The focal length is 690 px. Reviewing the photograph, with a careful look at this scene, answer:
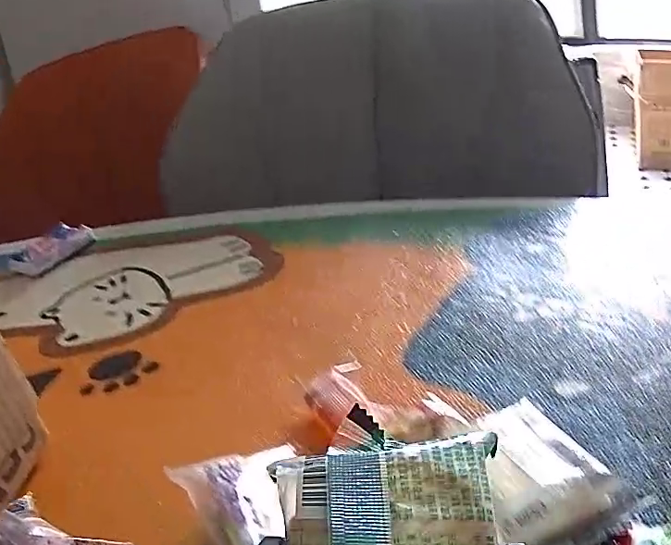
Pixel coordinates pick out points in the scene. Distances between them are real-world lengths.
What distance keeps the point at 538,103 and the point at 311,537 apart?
0.599 m

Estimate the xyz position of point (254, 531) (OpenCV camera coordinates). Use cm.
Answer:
(-3.1, 9.4, 24.1)

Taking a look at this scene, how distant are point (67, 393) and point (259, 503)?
0.214 meters

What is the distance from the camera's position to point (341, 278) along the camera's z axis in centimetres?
47.3

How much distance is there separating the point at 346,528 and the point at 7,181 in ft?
3.585

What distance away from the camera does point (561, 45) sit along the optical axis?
0.645m

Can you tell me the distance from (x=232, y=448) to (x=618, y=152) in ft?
8.721

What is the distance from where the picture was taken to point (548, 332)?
37.2cm

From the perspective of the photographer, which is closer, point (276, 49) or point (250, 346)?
point (250, 346)

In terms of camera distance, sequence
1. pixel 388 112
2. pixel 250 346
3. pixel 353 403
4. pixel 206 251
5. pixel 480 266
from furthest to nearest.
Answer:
1. pixel 388 112
2. pixel 206 251
3. pixel 480 266
4. pixel 250 346
5. pixel 353 403

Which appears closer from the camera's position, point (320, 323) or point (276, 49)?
point (320, 323)

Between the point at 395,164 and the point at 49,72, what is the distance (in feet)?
2.187

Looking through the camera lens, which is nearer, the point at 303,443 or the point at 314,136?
the point at 303,443

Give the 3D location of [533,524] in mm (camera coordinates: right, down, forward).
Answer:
(70, 89, 228)

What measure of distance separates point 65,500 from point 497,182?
518 millimetres

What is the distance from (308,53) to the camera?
2.534 feet

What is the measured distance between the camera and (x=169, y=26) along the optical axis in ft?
3.457

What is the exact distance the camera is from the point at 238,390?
0.380 m

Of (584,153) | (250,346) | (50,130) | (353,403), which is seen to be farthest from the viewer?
(50,130)

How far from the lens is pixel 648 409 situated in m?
0.301

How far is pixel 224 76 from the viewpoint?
2.556 ft

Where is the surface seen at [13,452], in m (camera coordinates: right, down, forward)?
(-0.170, 0.086, 0.324)

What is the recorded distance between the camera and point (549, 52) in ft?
2.116
